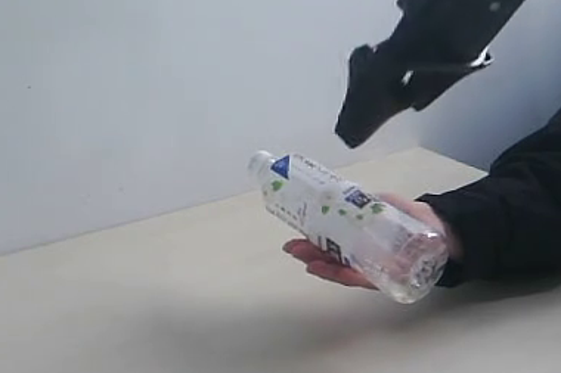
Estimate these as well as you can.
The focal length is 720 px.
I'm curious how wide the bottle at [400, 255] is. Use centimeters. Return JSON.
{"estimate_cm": 5.6}
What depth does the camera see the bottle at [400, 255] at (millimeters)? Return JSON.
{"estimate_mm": 513}
